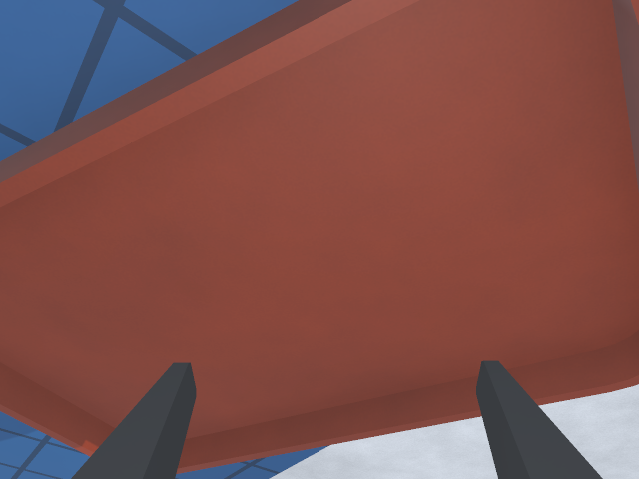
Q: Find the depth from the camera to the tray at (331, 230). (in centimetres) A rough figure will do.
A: around 16cm
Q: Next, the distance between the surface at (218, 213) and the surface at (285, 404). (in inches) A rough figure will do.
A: around 5in
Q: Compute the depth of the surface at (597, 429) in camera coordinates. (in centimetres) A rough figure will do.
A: around 25cm
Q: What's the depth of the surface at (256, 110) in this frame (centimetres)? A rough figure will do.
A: around 13cm
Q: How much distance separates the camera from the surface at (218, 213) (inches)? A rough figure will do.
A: around 6in
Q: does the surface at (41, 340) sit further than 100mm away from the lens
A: yes
